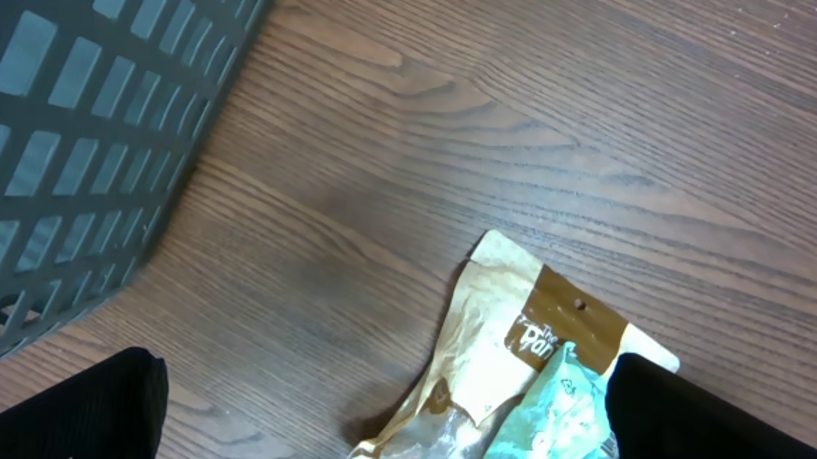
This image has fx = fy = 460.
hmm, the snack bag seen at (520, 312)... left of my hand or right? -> Right.
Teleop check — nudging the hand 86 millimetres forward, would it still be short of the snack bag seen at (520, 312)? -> Yes.
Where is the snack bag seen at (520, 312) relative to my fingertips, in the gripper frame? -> Right: 95 millimetres, then down: 123 millimetres, then forward: 178 millimetres.
